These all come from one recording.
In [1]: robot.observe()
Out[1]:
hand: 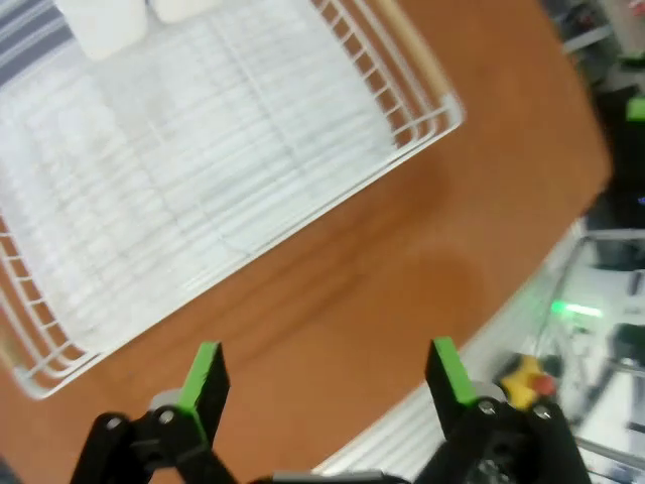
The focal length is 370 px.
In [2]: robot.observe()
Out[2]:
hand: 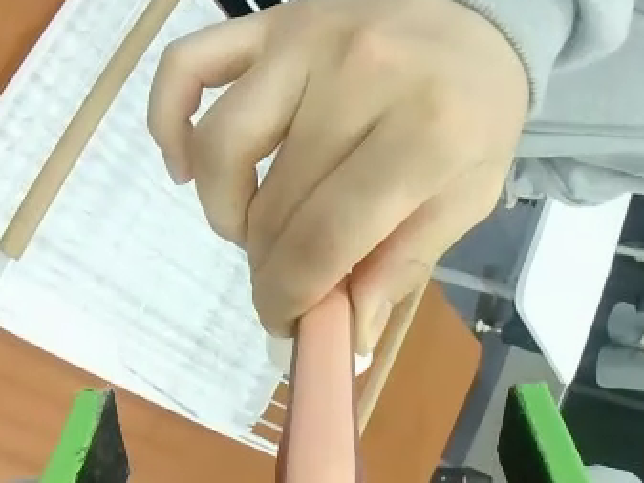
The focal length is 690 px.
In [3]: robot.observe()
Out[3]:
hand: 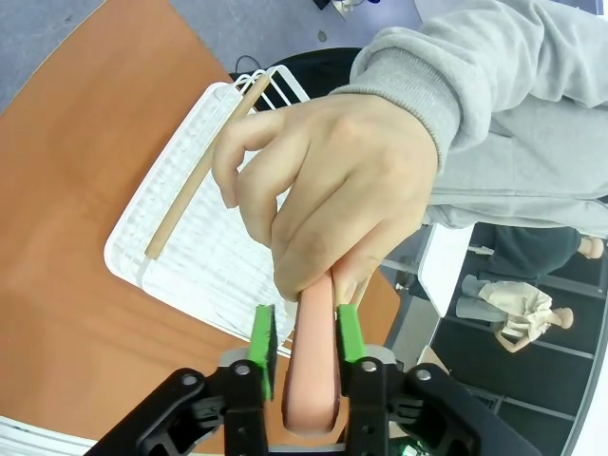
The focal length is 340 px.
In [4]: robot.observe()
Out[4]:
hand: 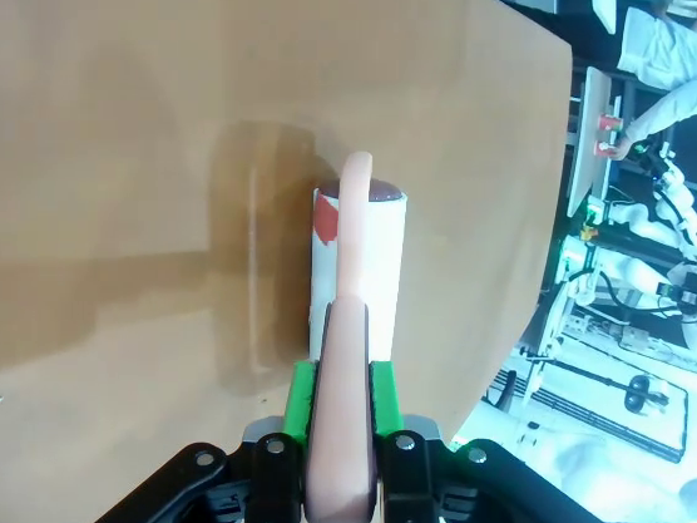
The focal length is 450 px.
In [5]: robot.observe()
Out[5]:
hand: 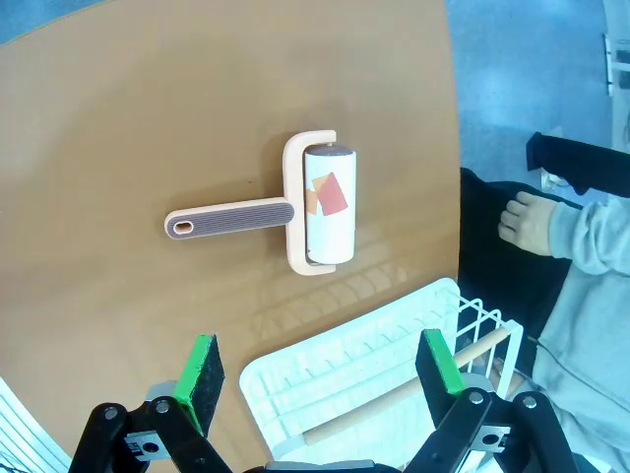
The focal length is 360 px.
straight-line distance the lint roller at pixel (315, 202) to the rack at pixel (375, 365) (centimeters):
27.2
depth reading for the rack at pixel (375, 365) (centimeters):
46.2
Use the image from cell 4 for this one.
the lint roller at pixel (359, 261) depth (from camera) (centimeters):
16.8
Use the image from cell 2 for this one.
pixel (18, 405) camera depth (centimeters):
49.7
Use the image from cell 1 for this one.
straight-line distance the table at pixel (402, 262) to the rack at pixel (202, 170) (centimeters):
25.7
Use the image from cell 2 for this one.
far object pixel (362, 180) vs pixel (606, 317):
pixel (606, 317)
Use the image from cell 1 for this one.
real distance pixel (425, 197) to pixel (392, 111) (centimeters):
12.0
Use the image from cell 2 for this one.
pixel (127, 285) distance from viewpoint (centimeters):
56.1
